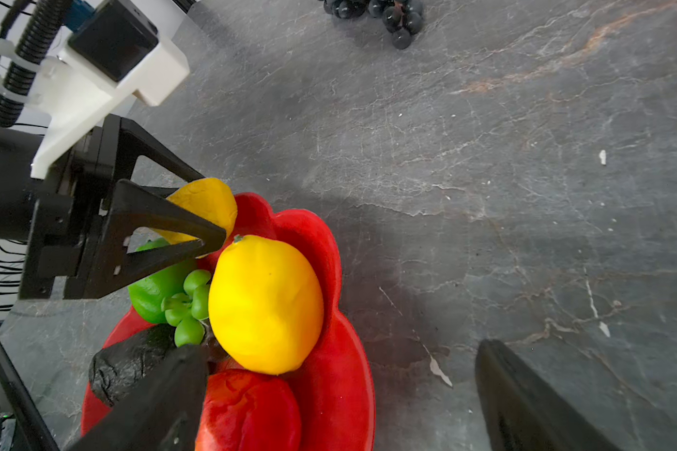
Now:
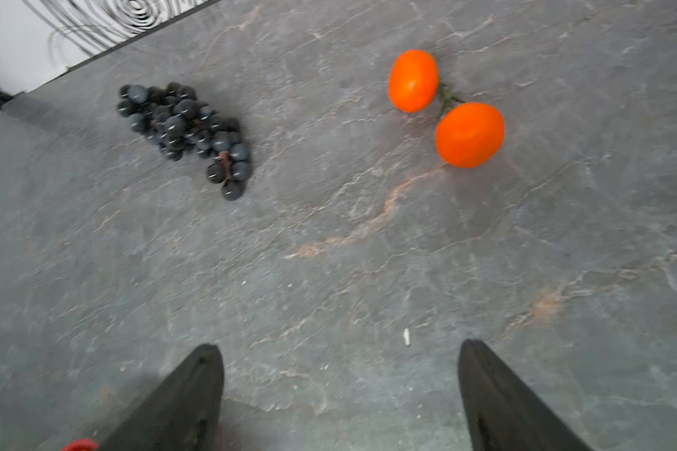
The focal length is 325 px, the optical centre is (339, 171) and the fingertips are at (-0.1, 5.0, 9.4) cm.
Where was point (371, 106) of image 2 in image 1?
out of view
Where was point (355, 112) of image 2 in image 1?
out of view
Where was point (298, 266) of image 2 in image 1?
[465, 100]
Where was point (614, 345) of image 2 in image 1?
out of view
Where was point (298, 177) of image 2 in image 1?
[476, 27]
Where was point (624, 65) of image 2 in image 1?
out of view
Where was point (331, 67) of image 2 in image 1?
out of view
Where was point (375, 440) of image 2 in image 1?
[545, 247]
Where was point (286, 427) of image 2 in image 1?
[433, 229]
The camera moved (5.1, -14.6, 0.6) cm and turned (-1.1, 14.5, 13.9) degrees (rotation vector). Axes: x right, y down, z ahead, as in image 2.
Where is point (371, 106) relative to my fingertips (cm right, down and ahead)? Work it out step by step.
Match in image 1: out of view, so can't triangulate
Depth by eye: about 28.5 cm
Right of the camera: about 2.8 cm
Down from the camera: about -5.4 cm
From the fingertips = (right, down, depth) - fingertips = (2.8, -5.4, 28.5) - (-0.1, 5.0, 9.4) = (2.9, -10.4, 19.1) cm
Is that point where the fingertips would close? no
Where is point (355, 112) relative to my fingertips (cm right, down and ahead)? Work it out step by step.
Match in image 1: out of view, so can't triangulate
Depth by eye: about 29.0 cm
Right of the camera: about 1.5 cm
Down from the camera: about -5.0 cm
From the fingertips = (right, down, depth) - fingertips = (1.5, -5.0, 29.0) - (-0.1, 5.0, 9.4) = (1.6, -10.0, 19.6) cm
Is that point where the fingertips would close? no
